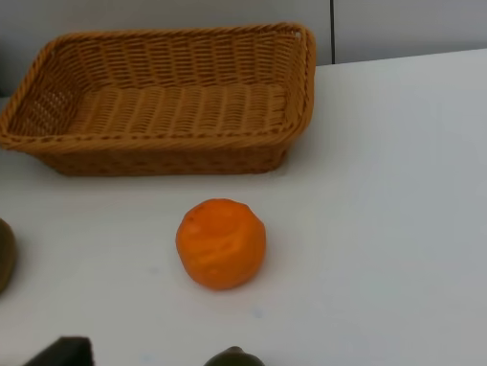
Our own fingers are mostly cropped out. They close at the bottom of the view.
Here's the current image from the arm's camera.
- measured depth of the tan basket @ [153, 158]: 53.4 centimeters.
- the tan basket offset from gripper (L/R): Left by 11.6 centimeters.
